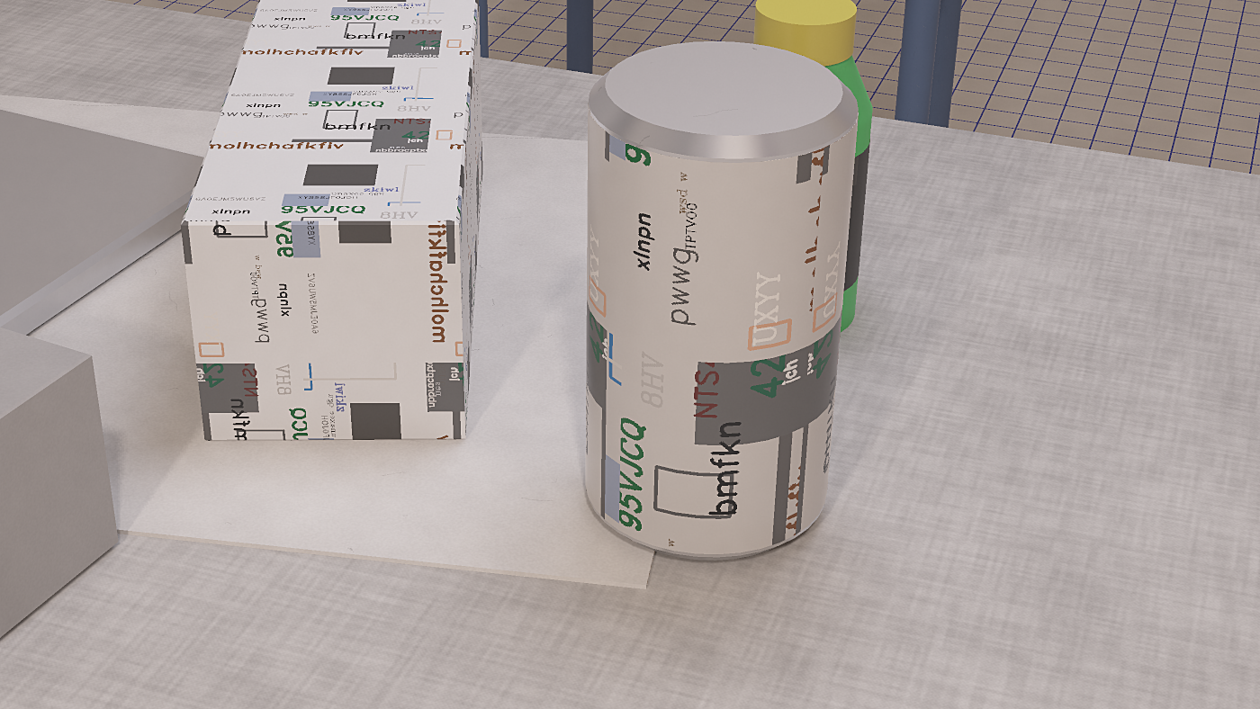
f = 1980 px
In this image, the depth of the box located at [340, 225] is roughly 52.9 cm.
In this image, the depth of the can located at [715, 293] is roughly 47.4 cm.
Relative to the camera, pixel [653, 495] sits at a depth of 50.8 cm.
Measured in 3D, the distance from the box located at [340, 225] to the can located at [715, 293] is 11.4 cm.
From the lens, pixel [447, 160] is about 56.3 cm away.
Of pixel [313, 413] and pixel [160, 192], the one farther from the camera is pixel [160, 192].
